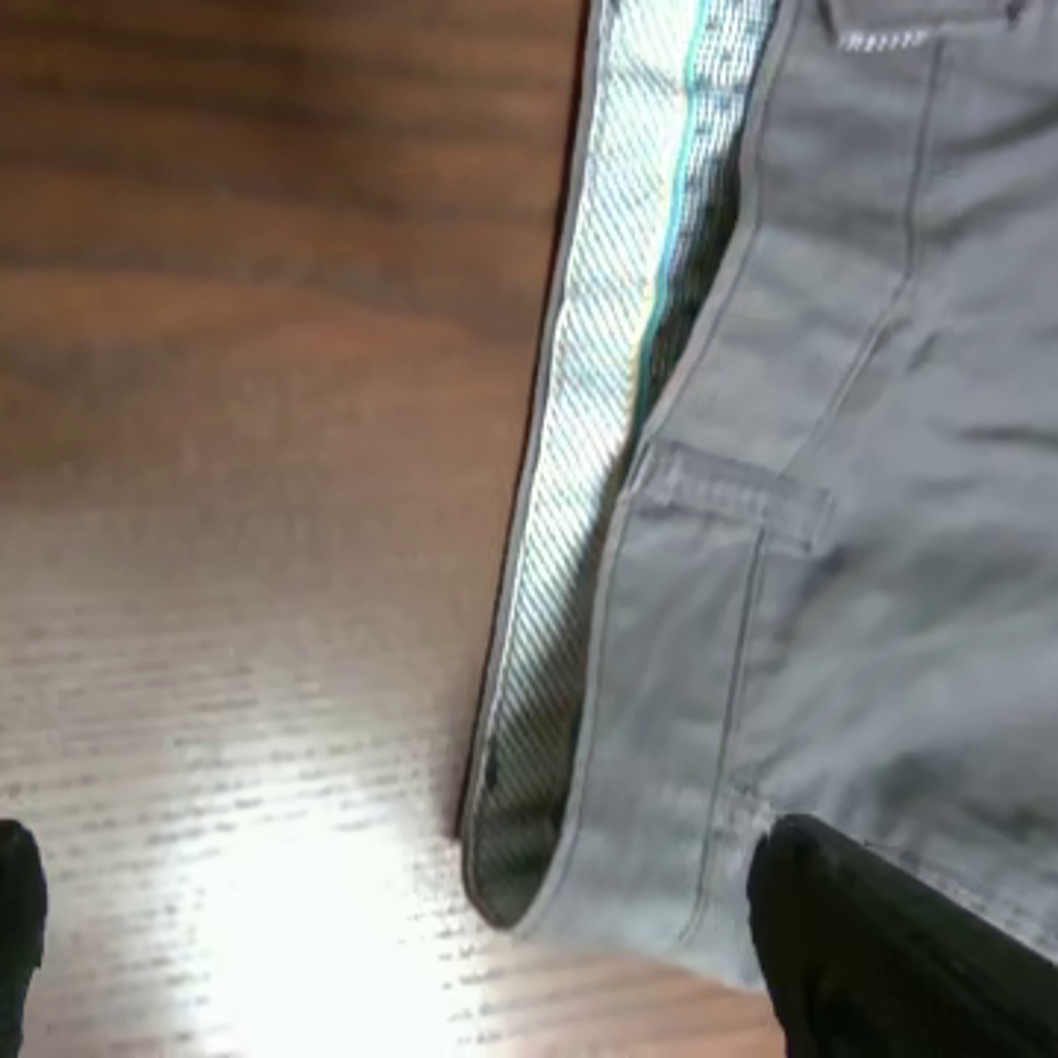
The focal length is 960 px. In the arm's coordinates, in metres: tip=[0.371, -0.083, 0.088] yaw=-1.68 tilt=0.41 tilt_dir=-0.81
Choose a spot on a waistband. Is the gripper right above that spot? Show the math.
Waistband: at (586, 592)
Where the gripper would land: (260, 629)
Error right in the image ~ 0.070 m
Error up in the image ~ 0.006 m
Image right, in the arm's axes = (cos(yaw), sin(yaw)) = (cos(-1.68), sin(-1.68)) = (-0.109, -0.994)
Image up, in the arm's axes = (-sin(yaw), cos(yaw)) = (0.994, -0.109)
Move = error right * image right + error up * image up = 0.070 * (-0.109, -0.994) + 0.006 * (0.994, -0.109) = (-0.002, -0.070) m
Target = tip + move = (0.371, -0.083) + (-0.002, -0.070) = (0.369, -0.153) m
Distance to move = sqrt((-0.002)**2 + (-0.070)**2) = 0.070 m
Lined up (within 0.02 m)? 0.070 >= 0.02, so no
